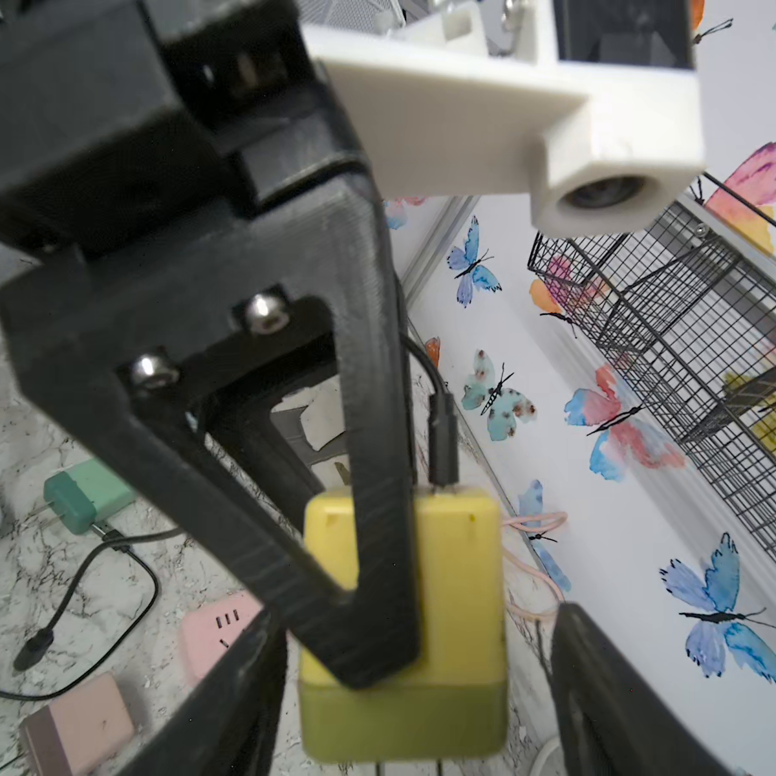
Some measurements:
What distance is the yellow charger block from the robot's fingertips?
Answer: about 0.7 inches
